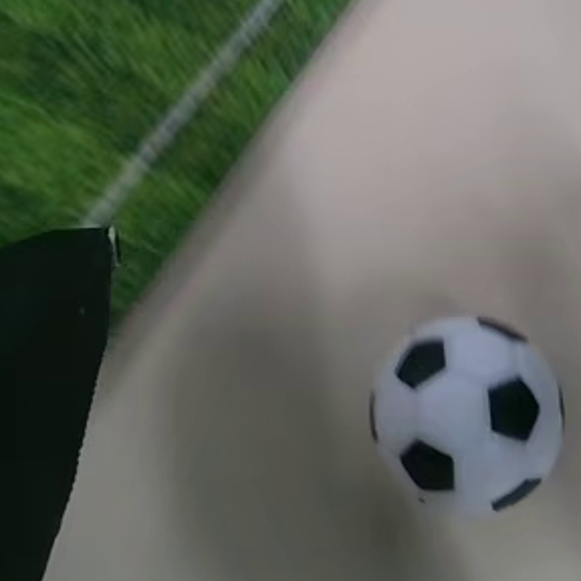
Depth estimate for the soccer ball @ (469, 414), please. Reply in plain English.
The distance between the lens and the soccer ball @ (469, 414) is 9.6 cm.
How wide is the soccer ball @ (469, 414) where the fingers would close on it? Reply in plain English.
To grasp the soccer ball @ (469, 414), the gripper must open about 2.4 cm.
